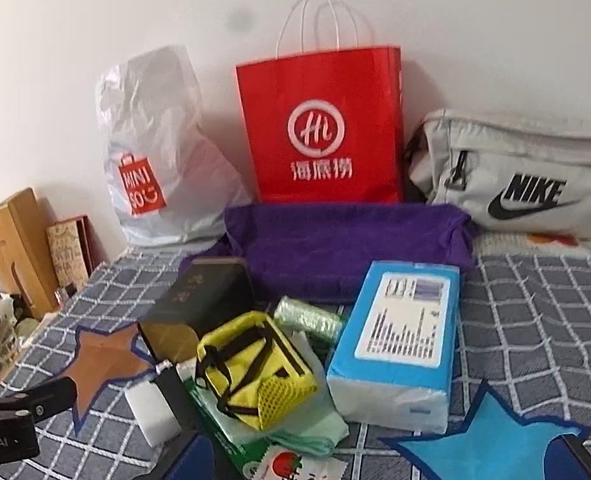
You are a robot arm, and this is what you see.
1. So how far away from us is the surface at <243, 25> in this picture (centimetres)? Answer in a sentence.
Measured from the camera, the surface at <243, 25> is 64.4 cm away.
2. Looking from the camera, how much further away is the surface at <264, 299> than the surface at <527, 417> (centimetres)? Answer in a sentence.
The distance from the camera to the surface at <264, 299> minus the distance to the surface at <527, 417> comes out to 21.6 cm.
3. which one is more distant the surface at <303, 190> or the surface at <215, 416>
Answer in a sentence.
Of the surface at <303, 190> and the surface at <215, 416>, the one sitting further away is the surface at <303, 190>.
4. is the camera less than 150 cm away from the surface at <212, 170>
yes
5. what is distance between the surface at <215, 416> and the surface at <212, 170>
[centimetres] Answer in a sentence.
As the crow flies, the surface at <215, 416> to the surface at <212, 170> is 42.8 cm.
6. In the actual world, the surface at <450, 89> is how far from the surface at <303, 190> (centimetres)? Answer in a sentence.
The estimated distance from the surface at <303, 190> to the surface at <450, 89> is 30.1 cm.
